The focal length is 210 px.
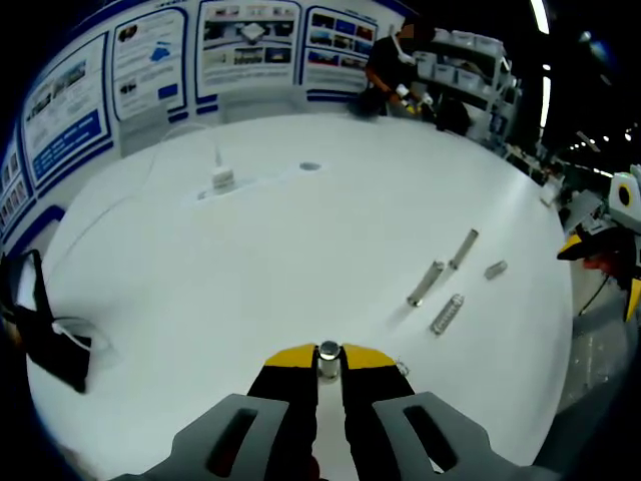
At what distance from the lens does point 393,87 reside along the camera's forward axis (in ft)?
3.525

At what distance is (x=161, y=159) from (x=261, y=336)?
58.6cm

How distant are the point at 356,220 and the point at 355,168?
18.1 centimetres

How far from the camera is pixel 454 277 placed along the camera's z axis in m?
0.226

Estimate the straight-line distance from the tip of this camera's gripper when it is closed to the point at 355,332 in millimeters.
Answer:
64

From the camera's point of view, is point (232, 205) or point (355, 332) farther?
point (232, 205)

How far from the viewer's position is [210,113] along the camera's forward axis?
141.9cm

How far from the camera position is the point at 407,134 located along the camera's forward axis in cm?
77.4

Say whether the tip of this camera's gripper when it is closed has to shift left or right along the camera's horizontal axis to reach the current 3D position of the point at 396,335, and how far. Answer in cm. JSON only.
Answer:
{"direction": "right", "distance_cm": 6.1}

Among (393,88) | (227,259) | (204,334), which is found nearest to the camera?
(204,334)

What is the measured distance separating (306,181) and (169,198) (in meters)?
0.249

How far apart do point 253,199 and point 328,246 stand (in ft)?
0.461

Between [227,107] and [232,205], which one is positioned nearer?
[232,205]

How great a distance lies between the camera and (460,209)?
349mm

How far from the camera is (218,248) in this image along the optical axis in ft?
0.746

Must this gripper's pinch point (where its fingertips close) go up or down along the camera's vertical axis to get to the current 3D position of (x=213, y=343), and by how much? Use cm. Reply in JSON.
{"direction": "down", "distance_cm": 2.5}

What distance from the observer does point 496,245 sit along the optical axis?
284 mm

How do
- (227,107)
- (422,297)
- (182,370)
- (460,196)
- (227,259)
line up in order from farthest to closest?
1. (227,107)
2. (460,196)
3. (227,259)
4. (422,297)
5. (182,370)

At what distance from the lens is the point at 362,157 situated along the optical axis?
467mm

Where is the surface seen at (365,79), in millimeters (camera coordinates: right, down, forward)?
(498, -2005, 1967)

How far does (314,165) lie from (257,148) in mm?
177

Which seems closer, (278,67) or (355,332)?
(355,332)

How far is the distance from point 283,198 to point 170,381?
275 mm

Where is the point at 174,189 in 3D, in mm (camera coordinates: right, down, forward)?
(-278, -103, 316)

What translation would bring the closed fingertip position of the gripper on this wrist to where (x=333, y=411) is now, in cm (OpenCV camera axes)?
(0.3, 6.4, 0.6)

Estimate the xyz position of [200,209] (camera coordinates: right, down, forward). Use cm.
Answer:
(-18.3, -5.3, 27.6)

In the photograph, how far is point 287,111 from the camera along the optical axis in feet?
2.784
